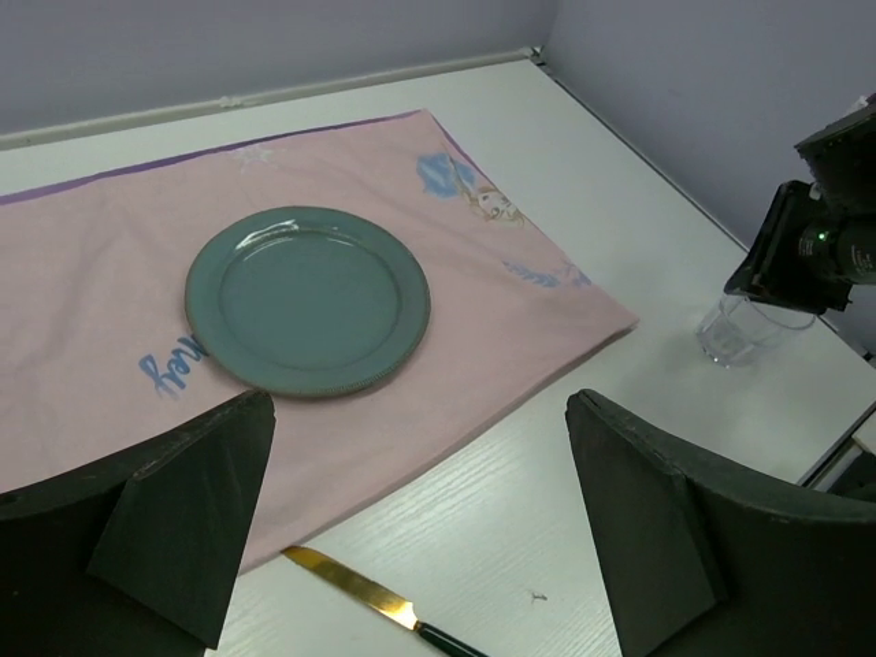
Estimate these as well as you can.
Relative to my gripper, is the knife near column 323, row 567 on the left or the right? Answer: left
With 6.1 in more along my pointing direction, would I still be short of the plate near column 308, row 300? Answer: yes
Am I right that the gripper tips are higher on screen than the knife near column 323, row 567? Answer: yes
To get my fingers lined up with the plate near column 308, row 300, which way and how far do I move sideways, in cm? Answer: left: 12 cm
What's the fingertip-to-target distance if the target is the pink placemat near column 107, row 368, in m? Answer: 0.38 m
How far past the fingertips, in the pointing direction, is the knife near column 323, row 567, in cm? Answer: 3 cm
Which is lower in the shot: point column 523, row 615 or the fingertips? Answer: point column 523, row 615
